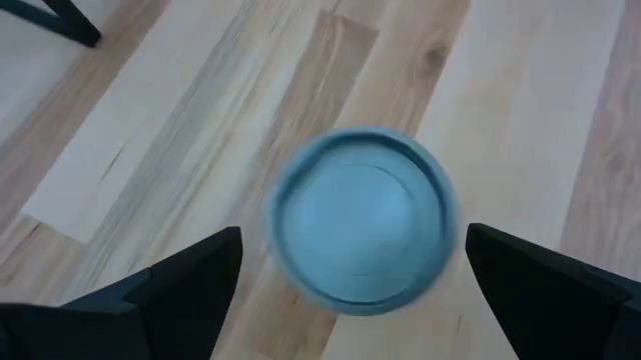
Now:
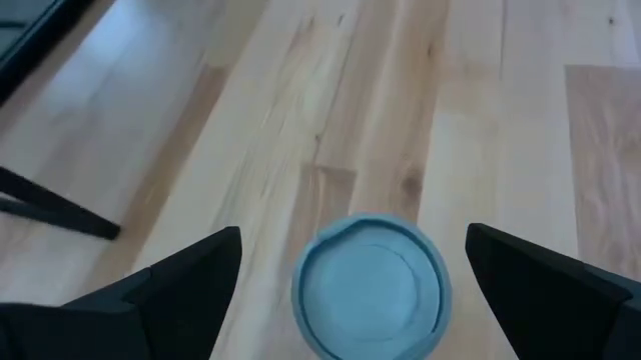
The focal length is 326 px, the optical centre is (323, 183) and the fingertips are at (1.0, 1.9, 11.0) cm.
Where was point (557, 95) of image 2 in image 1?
out of view
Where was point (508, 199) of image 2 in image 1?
[529, 92]
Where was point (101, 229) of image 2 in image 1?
[80, 33]
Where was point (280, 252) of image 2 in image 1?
[281, 94]
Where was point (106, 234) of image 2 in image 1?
[85, 39]
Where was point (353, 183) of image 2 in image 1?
[372, 42]
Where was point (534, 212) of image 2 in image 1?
[552, 109]
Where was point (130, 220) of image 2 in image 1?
[112, 29]
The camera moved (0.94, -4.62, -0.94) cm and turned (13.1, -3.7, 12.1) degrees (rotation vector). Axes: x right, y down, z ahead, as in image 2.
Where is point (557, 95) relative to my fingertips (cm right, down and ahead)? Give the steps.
Match in image 1: out of view, so can't triangulate
Estimated depth ≈ 23.0 cm
Right of the camera ≈ 16.8 cm
Down from the camera ≈ -6.3 cm
From the fingertips = (right, down, depth) - fingertips = (16.8, -6.3, 23.0) - (1.0, 1.9, 11.0) = (15.8, -8.2, 12.0) cm
Would closing now pinch that exact spot? no
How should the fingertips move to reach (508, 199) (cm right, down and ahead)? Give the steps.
Match in image 1: (529, 92)
Lens distortion: small
Corrected for the turn = (529, 92) rotated by (-13.1, 3.7, -12.1) degrees = (532, 124)
Disparity in y = 124 - 199 = -75 px
Pixels from centre = 124 - 183 = -59 px
Depth = (focal length * move down - pixels from centre * move ahead) / disparity = (326 * (-4.62) - (-59) * (-0.94)) / (-75) = (-1506.12 - 55.46) / (-75) = -1561.58 / (-75) = 20.8 cm
Right of the camera = (x - centre x) * depth / focal length = (508 - 323) * 20.8 / 326 = 11.8 cm
Down from the camera = (y - centre y) * depth / focal length = (199 - 183) * 20.8 / 326 = 1.0 cm
From the fingertips = (right, down, depth) - fingertips = (11.8, 1.0, 20.8) - (1.0, 1.9, 11.0) = (10.8, -0.9, 9.8) cm
Would closing now pinch that exact spot? no
